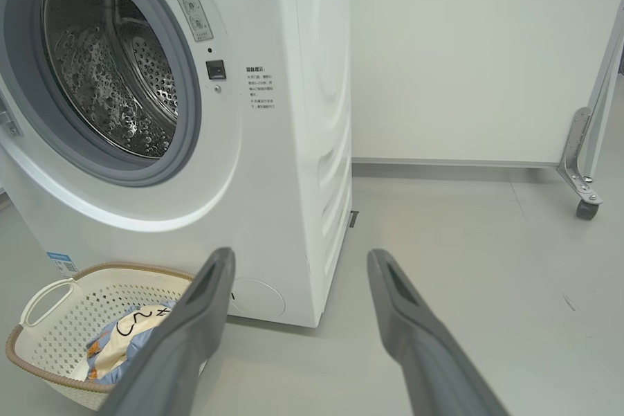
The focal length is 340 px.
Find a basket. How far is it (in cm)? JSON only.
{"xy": [111, 287], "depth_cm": 64.0}
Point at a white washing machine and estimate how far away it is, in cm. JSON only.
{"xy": [151, 90], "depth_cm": 63.7}
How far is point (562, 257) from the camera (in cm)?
70.7
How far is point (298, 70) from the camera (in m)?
0.38
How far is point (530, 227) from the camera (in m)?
0.80
